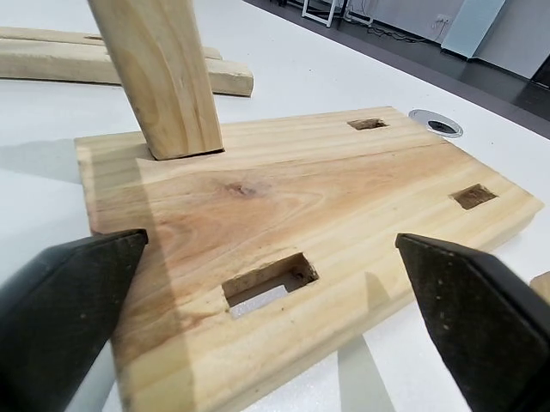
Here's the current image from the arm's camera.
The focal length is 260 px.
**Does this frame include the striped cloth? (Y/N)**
N

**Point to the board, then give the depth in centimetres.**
(345, 180), 14.7 cm

